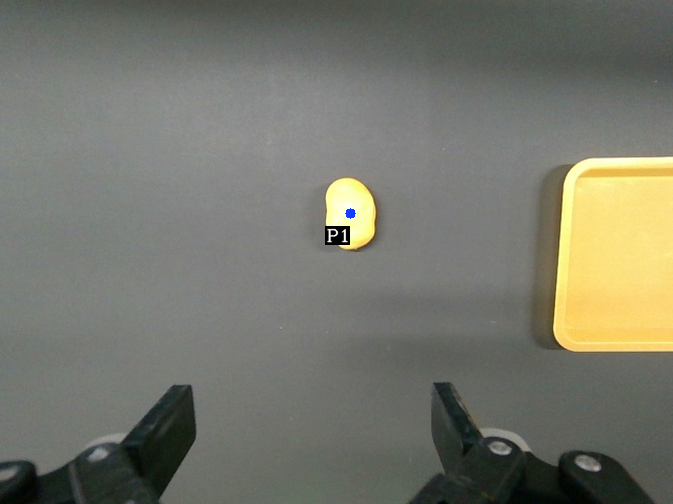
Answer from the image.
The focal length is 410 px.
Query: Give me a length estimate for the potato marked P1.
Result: 0.09 m
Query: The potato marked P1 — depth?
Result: 0.52 m
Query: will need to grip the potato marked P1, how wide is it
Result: 0.06 m
